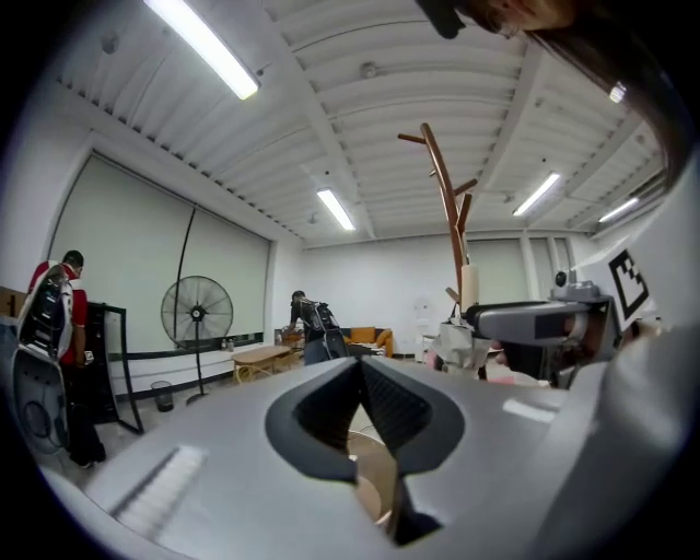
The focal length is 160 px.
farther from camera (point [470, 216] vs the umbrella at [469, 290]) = point [470, 216]
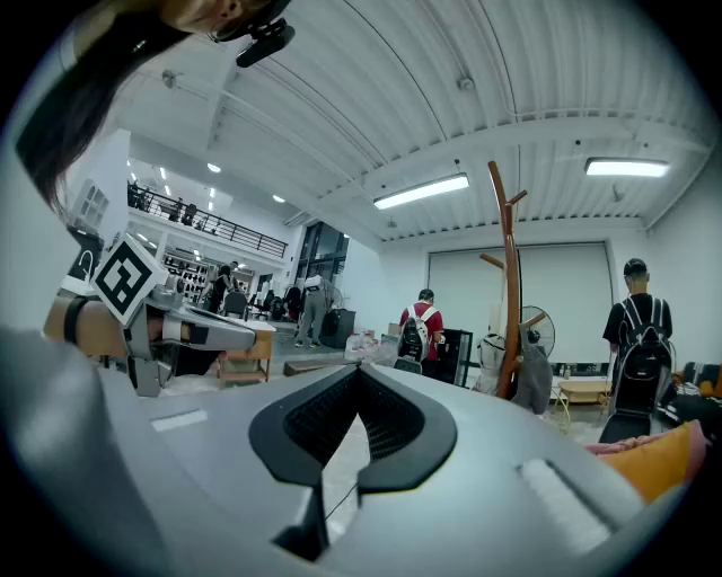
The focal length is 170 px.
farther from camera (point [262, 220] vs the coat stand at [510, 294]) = point [262, 220]
